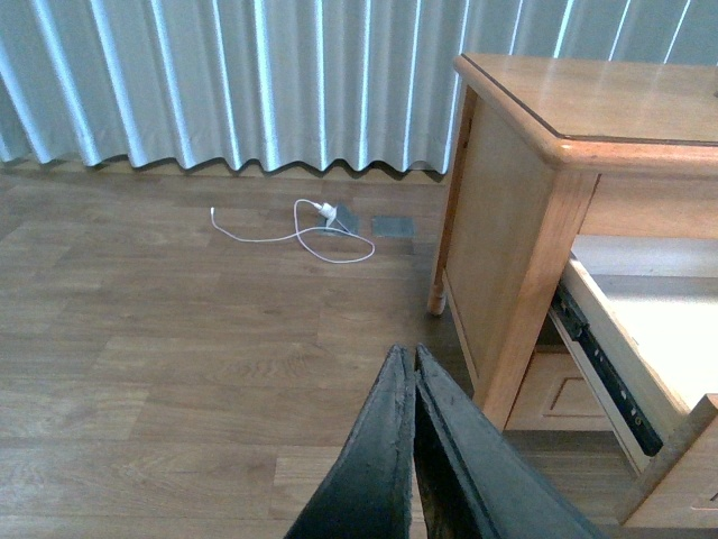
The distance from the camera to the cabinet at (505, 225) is 20 inches.
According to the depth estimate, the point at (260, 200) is 55 inches from the camera.
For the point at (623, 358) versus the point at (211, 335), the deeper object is the point at (211, 335).
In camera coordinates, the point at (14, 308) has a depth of 37 inches.
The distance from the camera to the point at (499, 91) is 19 inches.
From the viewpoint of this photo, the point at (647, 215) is 16 inches away.
